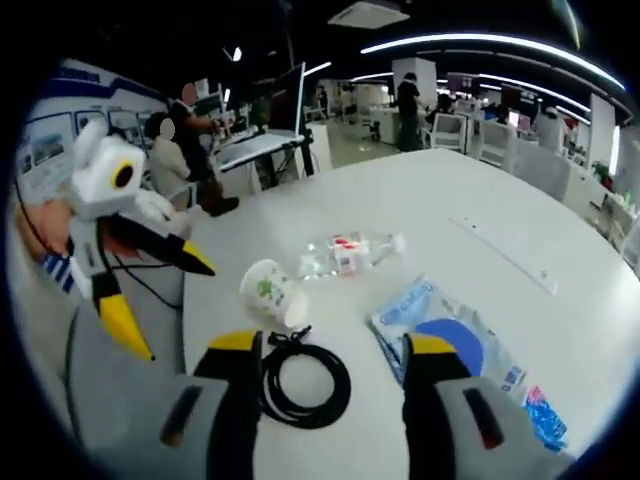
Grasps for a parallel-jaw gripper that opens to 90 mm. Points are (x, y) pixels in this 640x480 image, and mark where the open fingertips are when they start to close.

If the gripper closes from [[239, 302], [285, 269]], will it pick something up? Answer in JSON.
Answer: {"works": true}

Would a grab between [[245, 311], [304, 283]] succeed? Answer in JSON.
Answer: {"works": true}

